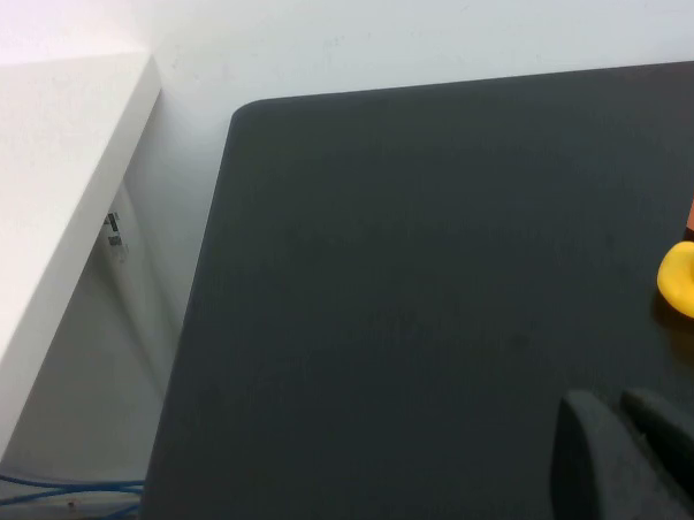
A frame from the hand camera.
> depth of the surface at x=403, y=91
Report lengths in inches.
26.9 inches
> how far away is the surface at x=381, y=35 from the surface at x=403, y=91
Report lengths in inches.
2.2 inches
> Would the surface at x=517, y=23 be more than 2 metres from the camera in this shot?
no
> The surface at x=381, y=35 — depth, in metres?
0.661 metres
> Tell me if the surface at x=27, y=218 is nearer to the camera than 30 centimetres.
no
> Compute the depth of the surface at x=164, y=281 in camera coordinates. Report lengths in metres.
0.866 metres
